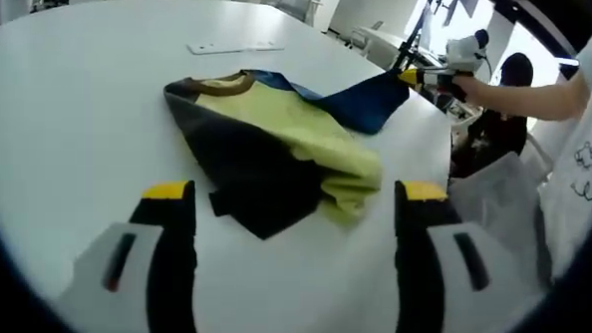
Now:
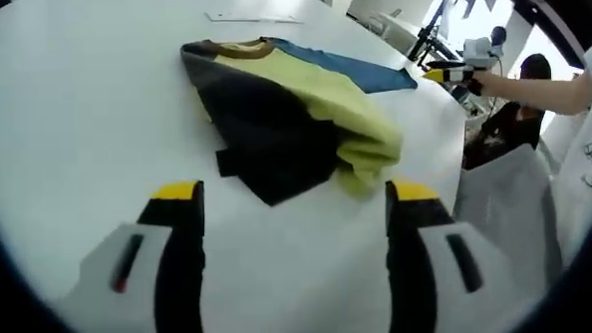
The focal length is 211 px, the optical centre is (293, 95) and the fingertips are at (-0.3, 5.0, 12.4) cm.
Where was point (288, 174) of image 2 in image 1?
[276, 209]
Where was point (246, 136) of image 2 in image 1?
[233, 175]
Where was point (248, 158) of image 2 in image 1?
[237, 195]
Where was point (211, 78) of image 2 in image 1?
[195, 123]
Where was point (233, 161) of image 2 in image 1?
[224, 199]
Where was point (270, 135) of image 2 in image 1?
[256, 175]
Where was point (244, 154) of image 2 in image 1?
[233, 191]
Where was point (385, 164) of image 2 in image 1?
[367, 194]
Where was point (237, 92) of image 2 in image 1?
[221, 133]
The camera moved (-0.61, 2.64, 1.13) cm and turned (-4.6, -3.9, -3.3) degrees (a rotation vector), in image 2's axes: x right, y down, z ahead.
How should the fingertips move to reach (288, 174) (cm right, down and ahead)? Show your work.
Match in image 1: (276, 209)
Lens distortion: too large to triangulate
Depth ~ 19.9 cm
Right of the camera ~ -0.4 cm
Down from the camera ~ 7.8 cm
Offset = (right, down, depth) - fingertips = (-0.4, 7.8, 19.9) - (-0.3, 5.0, 12.4) = (-0.1, 2.8, 7.5) cm
If I closed now, would that point be between the fingertips? no
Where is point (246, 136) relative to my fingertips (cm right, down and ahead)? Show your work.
Match in image 1: (233, 175)
Lens distortion: too large to triangulate
Depth ~ 19.5 cm
Right of the camera = (x - centre x) * depth / focal length = (246 - 293) * 19.5 / 211 = -4.3 cm
Down from the camera = (y - centre y) * depth / focal length = (136 - 95) * 19.5 / 211 = 3.8 cm
Offset = (right, down, depth) - fingertips = (-4.3, 3.8, 19.5) - (-0.3, 5.0, 12.4) = (-4.0, -1.2, 7.1) cm
If I closed now, would that point be between the fingertips? no
